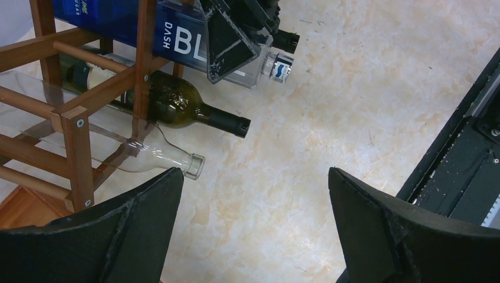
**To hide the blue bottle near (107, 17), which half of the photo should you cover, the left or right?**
Left

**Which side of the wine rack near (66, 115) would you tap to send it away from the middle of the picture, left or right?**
Right

